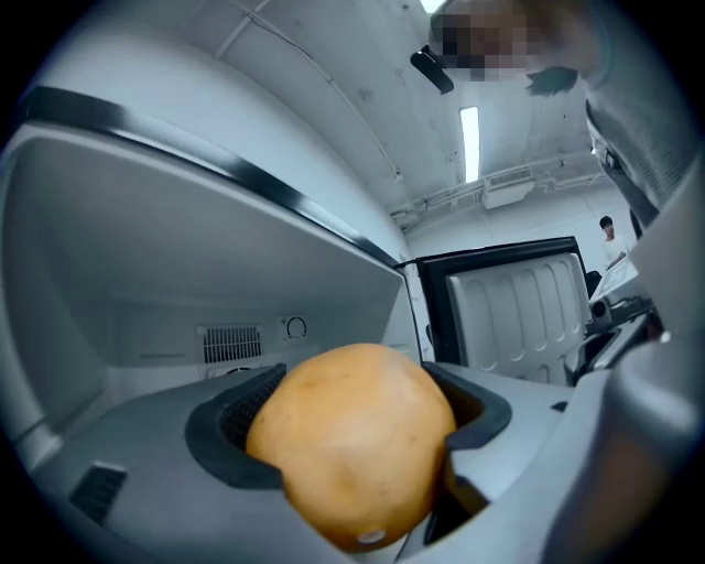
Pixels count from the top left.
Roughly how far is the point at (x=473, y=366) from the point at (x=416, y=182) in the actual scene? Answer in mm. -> About 2945 millimeters, straight-line.
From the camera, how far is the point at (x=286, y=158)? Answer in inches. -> I'd estimate 37.8 inches.
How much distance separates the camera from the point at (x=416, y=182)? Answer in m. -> Maybe 2.404 meters.
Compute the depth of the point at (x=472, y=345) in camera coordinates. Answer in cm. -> Maybe 21.8 centimeters.
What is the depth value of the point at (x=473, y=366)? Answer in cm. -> The point at (x=473, y=366) sits about 21.0 centimeters away.
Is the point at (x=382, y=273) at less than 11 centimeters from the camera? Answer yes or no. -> No
